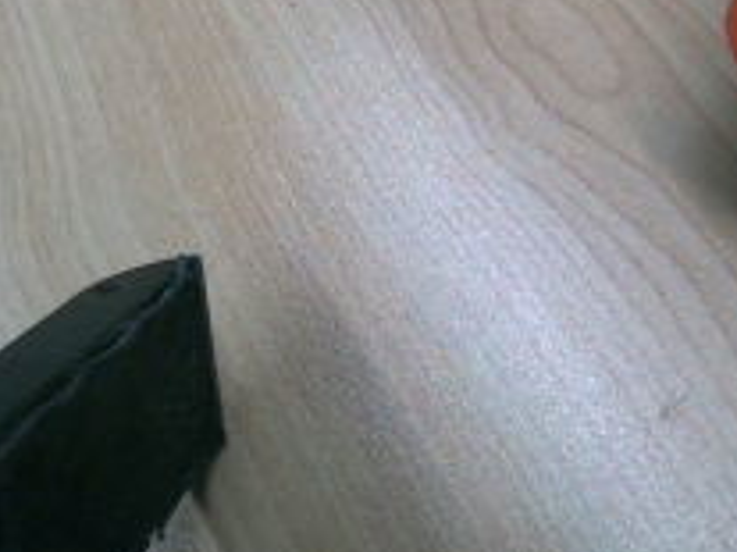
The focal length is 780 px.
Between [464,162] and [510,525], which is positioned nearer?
[510,525]

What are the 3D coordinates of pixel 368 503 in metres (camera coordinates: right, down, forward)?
(0.000, 0.027, 0.096)

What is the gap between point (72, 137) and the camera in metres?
0.127

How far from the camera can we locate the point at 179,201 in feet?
0.389

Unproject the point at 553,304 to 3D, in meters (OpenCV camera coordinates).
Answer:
(0.025, 0.004, 0.102)

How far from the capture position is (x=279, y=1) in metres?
0.132

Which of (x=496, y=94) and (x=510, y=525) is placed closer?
(x=510, y=525)

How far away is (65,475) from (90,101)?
0.257 ft

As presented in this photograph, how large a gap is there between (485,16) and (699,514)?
8.2 cm

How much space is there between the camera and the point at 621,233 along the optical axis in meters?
0.104

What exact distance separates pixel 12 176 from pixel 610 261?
88 mm

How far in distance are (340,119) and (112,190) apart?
1.35 inches

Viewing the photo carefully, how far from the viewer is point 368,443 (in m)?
0.099

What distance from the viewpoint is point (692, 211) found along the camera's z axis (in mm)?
103

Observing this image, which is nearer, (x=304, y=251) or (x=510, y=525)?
(x=510, y=525)

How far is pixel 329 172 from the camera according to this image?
0.116 metres

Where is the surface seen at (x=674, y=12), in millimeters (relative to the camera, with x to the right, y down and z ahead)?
(50, -43, 118)

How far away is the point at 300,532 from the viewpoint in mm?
96

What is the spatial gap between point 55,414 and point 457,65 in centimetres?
8.0

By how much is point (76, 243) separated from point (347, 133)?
41mm

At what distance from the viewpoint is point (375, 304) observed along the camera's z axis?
106mm
